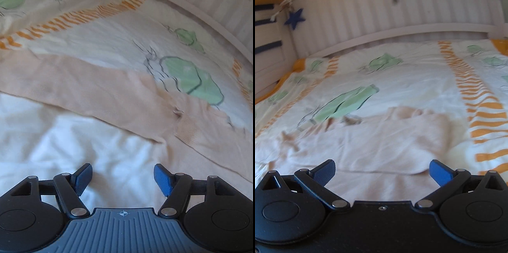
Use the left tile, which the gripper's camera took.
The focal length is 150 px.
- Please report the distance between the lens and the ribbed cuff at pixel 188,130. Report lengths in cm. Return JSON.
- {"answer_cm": 25.1}
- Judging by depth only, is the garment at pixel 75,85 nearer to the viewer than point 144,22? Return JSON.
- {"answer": true}
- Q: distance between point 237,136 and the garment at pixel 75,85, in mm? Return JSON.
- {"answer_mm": 385}
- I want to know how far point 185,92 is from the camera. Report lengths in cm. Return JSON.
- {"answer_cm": 34.5}
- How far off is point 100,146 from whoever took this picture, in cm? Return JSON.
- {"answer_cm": 17.3}
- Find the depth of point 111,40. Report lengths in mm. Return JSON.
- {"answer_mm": 363}
